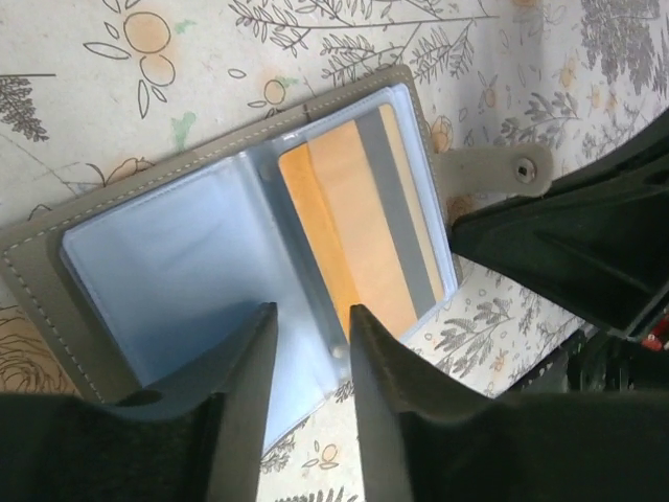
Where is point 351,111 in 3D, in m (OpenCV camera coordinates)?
(0.006, -0.048, 0.157)

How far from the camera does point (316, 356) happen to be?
161 mm

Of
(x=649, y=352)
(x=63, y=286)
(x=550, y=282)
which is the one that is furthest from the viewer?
(x=649, y=352)

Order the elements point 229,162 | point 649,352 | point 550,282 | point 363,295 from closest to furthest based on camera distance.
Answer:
point 229,162, point 363,295, point 550,282, point 649,352

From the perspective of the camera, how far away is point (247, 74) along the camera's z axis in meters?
0.143

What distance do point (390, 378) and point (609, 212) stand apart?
5.57 inches

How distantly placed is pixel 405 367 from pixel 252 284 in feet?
0.216

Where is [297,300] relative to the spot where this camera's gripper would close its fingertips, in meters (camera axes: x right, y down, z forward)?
(-0.006, -0.003, 0.004)

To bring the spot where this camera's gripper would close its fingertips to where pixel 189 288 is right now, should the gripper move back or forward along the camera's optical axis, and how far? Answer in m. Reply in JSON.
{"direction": "back", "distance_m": 0.020}

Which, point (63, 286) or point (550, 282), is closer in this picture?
point (63, 286)

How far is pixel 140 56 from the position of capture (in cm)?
12.2

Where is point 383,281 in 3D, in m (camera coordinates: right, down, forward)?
(0.018, 0.012, 0.171)

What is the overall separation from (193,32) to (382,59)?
0.261 ft

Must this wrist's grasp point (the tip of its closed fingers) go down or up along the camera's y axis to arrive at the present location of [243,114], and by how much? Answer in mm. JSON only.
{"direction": "up", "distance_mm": 64}

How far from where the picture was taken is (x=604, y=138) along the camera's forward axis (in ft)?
1.088

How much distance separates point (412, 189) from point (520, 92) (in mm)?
121

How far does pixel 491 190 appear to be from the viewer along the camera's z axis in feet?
0.630

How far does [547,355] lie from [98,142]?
29.6cm

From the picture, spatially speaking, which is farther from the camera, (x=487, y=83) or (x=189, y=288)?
(x=487, y=83)

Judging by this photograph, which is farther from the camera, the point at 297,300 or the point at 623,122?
the point at 623,122

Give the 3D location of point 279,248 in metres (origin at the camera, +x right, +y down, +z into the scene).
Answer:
(-0.018, -0.001, 0.145)

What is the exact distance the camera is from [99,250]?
0.374 ft

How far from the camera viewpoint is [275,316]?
135mm

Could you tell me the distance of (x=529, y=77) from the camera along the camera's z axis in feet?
0.841

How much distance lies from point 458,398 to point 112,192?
0.331 feet

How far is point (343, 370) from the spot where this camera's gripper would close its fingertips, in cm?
3.6

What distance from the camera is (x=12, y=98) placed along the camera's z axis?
0.340 feet
